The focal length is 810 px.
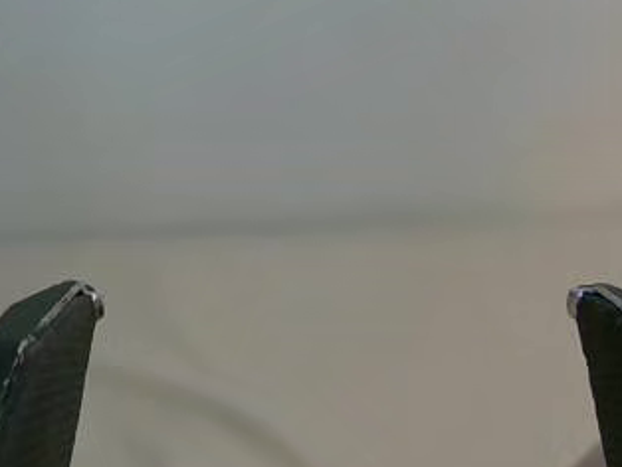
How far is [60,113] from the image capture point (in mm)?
831

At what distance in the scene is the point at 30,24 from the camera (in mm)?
798

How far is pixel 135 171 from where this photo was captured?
85.8cm

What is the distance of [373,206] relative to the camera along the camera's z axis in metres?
0.89

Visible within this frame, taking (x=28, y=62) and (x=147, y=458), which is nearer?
(x=147, y=458)

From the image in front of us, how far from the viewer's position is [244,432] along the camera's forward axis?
0.63m

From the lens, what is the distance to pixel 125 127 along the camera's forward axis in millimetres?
840

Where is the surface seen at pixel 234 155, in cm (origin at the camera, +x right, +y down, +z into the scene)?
(-8.2, -8.4, 85.6)

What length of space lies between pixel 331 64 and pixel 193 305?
11.10 inches

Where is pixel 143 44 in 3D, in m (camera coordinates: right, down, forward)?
(-0.170, -0.192, 0.808)

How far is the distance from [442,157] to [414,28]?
140 mm

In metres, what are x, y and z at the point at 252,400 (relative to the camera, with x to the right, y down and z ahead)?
(-0.049, 0.137, 0.665)

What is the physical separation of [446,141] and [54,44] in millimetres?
418

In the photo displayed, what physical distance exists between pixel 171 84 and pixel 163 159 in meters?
0.08

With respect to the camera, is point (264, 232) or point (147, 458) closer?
point (147, 458)

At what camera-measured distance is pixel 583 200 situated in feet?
2.91

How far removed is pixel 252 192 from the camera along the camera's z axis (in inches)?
34.41

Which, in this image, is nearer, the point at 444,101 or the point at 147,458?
the point at 147,458

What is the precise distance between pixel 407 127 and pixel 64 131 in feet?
1.18

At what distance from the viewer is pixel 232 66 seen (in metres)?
0.82

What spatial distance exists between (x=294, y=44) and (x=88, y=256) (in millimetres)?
315
